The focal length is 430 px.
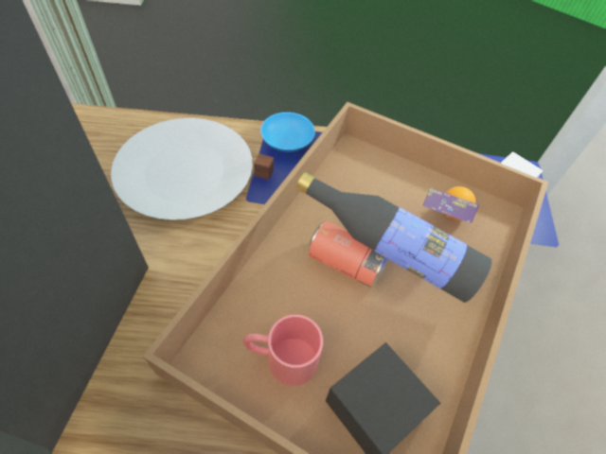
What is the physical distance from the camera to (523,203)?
2.692 feet

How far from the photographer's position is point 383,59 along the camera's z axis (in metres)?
2.665

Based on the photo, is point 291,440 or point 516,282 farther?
point 516,282

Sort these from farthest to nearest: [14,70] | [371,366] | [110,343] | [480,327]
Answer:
[480,327] > [110,343] > [371,366] > [14,70]

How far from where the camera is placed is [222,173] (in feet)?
2.745

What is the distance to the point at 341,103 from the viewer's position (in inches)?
94.38

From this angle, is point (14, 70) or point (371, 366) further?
point (371, 366)

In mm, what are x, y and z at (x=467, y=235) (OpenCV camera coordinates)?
(297, 15, 782)

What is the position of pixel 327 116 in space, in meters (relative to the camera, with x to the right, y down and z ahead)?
(0.130, -0.593, 2.327)

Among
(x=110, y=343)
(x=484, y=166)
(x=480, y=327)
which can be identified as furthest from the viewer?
(x=484, y=166)

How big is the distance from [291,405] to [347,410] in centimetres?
9.5

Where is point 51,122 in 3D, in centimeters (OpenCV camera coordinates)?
(-24.4, -10.2, 42.0)

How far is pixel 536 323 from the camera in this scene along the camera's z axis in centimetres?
106.8

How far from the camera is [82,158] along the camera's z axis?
0.480 metres

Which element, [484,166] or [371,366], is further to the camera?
[484,166]

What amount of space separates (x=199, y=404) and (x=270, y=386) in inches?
3.92

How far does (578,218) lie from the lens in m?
0.944

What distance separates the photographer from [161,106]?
7.562 feet

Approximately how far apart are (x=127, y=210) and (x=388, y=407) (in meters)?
0.549

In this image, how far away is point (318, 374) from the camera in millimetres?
624

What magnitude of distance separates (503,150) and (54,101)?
224.8 cm

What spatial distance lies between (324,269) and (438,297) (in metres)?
0.192

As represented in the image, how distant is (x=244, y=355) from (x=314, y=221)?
268mm
